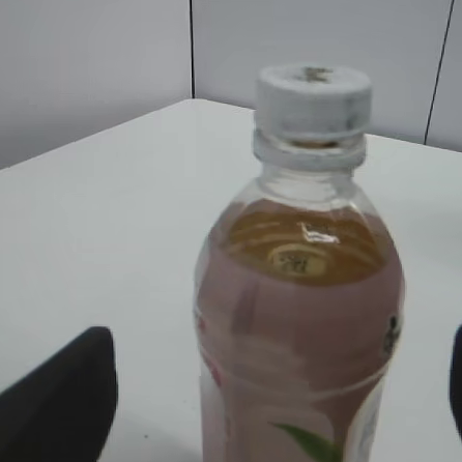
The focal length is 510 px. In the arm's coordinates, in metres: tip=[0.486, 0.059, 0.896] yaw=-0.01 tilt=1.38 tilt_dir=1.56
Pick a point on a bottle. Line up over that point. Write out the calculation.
Bottle: pixel (299, 321)
Spot straight below the gripper: (278, 443)
Gap right in the picture ≈ 0.004 m
Gap up in the picture ≈ 0.009 m
Picture right, in the arm's axes = (cos(yaw), sin(yaw)) = (cos(-0.01), sin(-0.01)) = (1.000, -0.010)
Picture up, in the arm's axes = (-sin(yaw), cos(yaw)) = (0.010, 1.000)
Move = gap right × picture right + gap up × picture up = 0.004 × (1.000, -0.010) + 0.009 × (0.010, 1.000) = (0.004, 0.009) m
Target = tip + move = (0.486, 0.059) + (0.004, 0.009) = (0.490, 0.068) m
Distance to move = √(0.004² + 0.009²) = 0.010 m
Lined up to begin with (within 0.02 m)? 0.010 < 0.02, so yes
